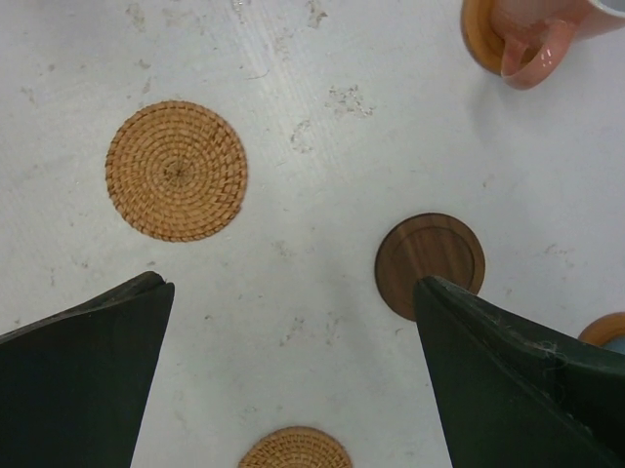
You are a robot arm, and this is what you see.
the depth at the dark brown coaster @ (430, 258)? Relative to the camera, the dark brown coaster @ (430, 258) sits at a depth of 34.4 cm.
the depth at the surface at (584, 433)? Relative to the camera, the surface at (584, 433) sits at a depth of 6.4 cm.
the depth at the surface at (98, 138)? Relative to the camera, the surface at (98, 138) sits at a depth of 31.6 cm.
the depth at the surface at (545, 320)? Relative to the camera, the surface at (545, 320) sits at a depth of 36.4 cm.
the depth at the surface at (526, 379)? Relative to the camera, the surface at (526, 379) sits at a depth of 8.0 cm.
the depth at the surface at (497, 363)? Relative to the camera, the surface at (497, 363) sits at a depth of 9.1 cm.
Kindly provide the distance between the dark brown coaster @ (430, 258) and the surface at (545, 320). The straight-line distance between the dark brown coaster @ (430, 258) and the surface at (545, 320) is 11.8 cm.
